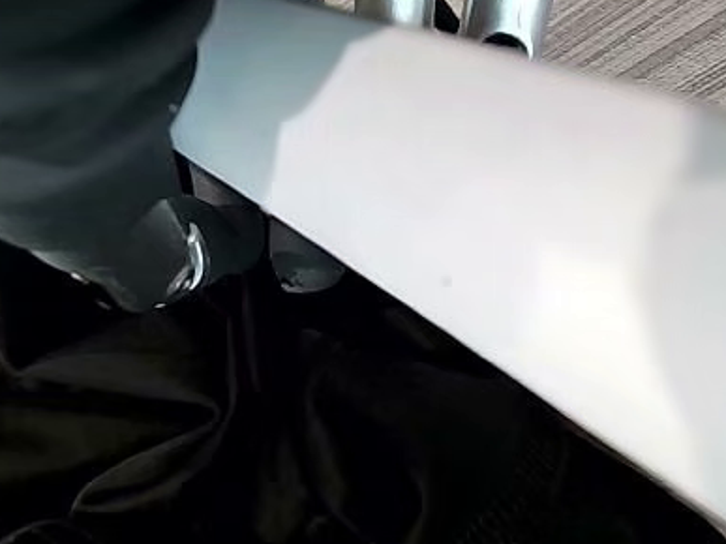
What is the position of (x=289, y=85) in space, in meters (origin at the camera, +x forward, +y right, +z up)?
(0.074, -0.009, 0.024)

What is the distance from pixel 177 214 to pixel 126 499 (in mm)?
63

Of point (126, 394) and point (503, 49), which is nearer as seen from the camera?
point (503, 49)

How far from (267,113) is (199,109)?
0.012 metres

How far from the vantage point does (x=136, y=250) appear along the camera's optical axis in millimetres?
81

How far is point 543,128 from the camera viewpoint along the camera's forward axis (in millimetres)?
60

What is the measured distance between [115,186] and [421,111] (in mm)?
37

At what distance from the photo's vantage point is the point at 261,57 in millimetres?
75

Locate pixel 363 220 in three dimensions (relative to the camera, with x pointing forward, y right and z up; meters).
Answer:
(0.073, 0.000, 0.006)

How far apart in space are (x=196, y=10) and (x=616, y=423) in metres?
0.061

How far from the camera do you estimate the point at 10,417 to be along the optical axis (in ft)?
0.397

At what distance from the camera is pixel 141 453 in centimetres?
11.8

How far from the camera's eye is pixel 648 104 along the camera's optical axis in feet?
0.191

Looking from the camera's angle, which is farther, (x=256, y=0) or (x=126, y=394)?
(x=126, y=394)

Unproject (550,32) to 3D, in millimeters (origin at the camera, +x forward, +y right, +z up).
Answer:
(831, 263, 337)

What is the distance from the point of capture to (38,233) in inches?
2.68

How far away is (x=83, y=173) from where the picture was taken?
0.063 metres

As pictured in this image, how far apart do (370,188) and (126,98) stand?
0.029 m

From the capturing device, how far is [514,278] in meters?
0.064

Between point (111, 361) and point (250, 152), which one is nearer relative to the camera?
point (250, 152)

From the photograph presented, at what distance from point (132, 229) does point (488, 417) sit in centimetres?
6.5
